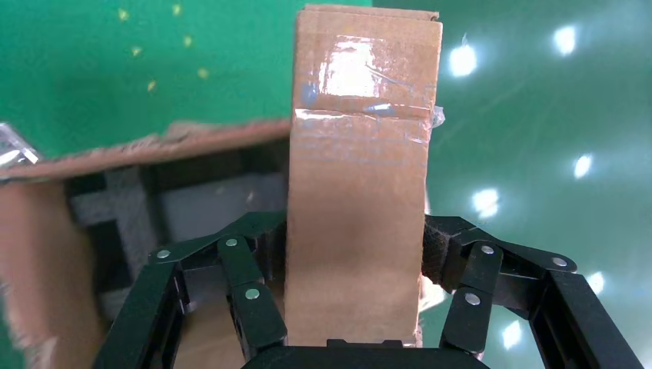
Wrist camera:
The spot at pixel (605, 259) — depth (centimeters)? approx. 71.5 cm
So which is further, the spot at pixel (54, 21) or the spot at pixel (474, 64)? the spot at pixel (474, 64)
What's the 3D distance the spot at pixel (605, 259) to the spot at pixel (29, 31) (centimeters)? approx. 107.8 cm
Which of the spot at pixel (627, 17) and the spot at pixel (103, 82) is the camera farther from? the spot at pixel (627, 17)
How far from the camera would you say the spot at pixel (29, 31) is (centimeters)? approx. 42.3 cm
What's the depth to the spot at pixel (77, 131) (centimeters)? approx. 44.3 cm
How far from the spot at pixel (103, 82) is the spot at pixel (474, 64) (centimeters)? approx. 59.2 cm
